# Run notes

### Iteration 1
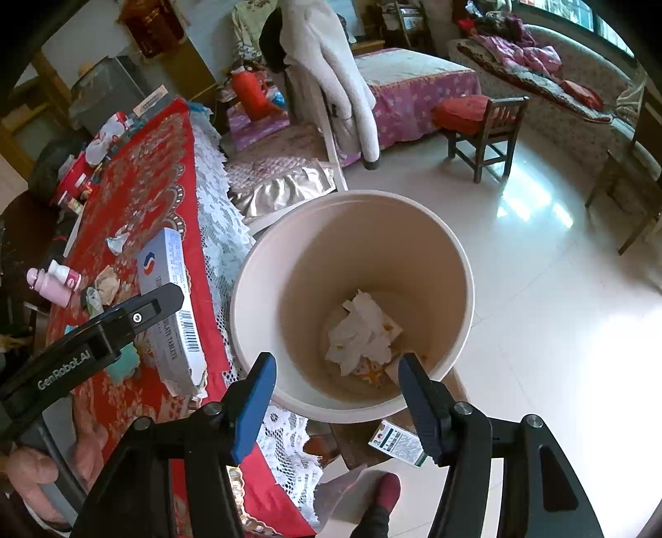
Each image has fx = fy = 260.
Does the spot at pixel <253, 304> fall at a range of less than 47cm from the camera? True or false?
true
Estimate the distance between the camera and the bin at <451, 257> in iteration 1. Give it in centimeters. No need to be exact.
24
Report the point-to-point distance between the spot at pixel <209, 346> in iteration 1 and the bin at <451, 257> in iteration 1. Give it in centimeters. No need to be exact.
27

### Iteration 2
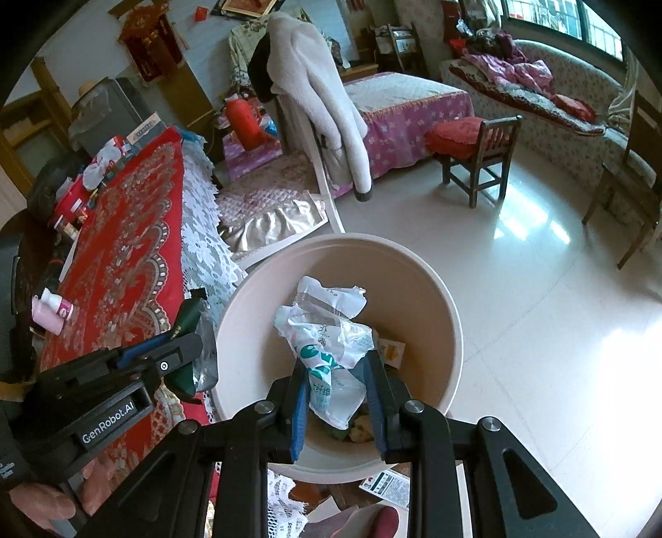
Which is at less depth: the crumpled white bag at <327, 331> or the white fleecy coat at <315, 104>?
crumpled white bag
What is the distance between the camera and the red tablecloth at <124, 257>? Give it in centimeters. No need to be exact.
37
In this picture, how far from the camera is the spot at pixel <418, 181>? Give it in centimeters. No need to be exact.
129
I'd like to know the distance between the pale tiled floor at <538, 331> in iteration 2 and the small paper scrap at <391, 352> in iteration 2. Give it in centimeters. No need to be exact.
77
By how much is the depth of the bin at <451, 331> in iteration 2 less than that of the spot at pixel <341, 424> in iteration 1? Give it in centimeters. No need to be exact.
22
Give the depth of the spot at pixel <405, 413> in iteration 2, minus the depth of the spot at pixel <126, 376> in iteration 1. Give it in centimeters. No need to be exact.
-16
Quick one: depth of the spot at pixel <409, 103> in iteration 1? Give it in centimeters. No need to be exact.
104
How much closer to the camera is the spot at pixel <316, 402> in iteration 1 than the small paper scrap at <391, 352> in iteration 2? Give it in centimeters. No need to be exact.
18
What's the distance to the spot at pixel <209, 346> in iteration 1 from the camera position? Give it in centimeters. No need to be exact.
24
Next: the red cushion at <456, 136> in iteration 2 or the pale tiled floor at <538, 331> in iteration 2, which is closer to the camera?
pale tiled floor
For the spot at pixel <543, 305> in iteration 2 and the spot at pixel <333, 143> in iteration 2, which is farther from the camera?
spot at pixel <543, 305> in iteration 2
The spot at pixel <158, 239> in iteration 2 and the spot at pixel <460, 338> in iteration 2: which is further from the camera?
spot at pixel <158, 239> in iteration 2
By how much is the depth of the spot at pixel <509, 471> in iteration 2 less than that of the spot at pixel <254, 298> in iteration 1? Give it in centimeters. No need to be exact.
26
